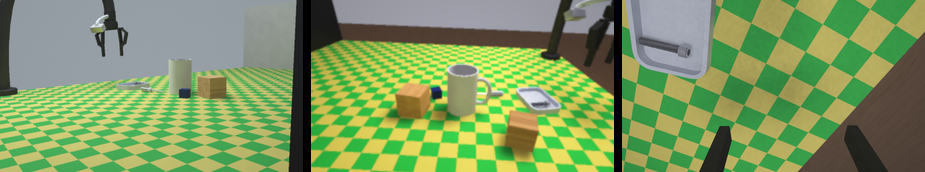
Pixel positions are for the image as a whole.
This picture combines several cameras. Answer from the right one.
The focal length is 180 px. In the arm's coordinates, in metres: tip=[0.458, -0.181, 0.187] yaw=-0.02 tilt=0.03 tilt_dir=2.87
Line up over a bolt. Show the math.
Bolt: at (666, 46)
Spot straight below the gripper: (784, 67)
Error right in the image ≈ -0.139 m
Error up in the image ≈ 0.032 m
Image right, in the arm's axes = (cos(yaw), sin(yaw)) = (cos(-0.02), sin(-0.02)) = (1.000, -0.020)
Image up, in the arm's axes = (-sin(yaw), cos(yaw)) = (0.020, 1.000)
Move = error right · image right + error up · image up = -0.139 · (1.000, -0.020) + 0.032 · (0.020, 1.000) = (-0.138, 0.035) m
Goal = tip + move = (0.458, -0.181) + (-0.138, 0.035) = (0.320, -0.146) m
Distance to move = √((-0.138)² + 0.035²) = 0.142 m
Lined up before moving (within 0.02 m)? 0.142 ≥ 0.02, so no
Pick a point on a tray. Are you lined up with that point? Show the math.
Tray: at (674, 31)
Spot straight below the gripper: (784, 67)
Error right in the image ≈ -0.131 m
Error up in the image ≈ 0.047 m
Image right, in the arm's axes = (cos(yaw), sin(yaw)) = (cos(-0.02), sin(-0.02)) = (1.000, -0.020)
Image up, in the arm's axes = (-sin(yaw), cos(yaw)) = (0.020, 1.000)
Move = error right · image right + error up · image up = -0.131 · (1.000, -0.020) + 0.047 · (0.020, 1.000) = (-0.130, 0.050) m
Goal = tip + move = (0.458, -0.181) + (-0.130, 0.050) = (0.328, -0.131) m
Distance to move = √((-0.130)² + 0.050²) = 0.139 m
Lined up (within 0.02 m)? 0.139 ≥ 0.02, so no
